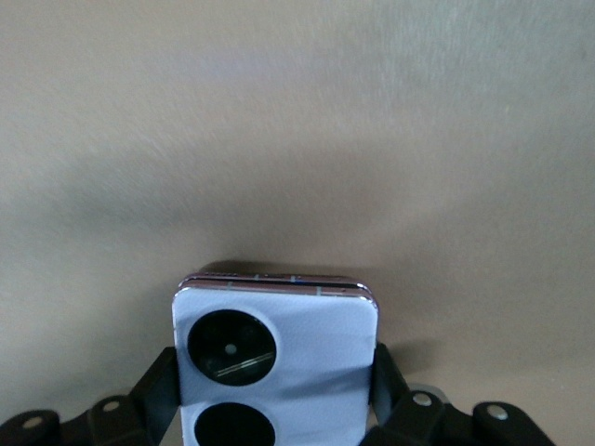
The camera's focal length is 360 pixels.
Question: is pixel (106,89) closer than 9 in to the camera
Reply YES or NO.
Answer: YES

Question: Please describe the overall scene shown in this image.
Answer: A pale, folded phone with two large, dark, round elements on its face is positioned between two black gripper fingers at the lower edge of the view. Behind it is a plain, greyish-beige surface with soft shadows and a slight sheen. No other objects are evident on the surface.

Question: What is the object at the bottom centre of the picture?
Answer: A folded flip phone.

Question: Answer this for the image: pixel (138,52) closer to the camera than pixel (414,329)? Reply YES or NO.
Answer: YES

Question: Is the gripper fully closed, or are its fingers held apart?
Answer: Its fingers are held apart.

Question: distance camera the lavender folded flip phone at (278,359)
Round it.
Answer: 5 in

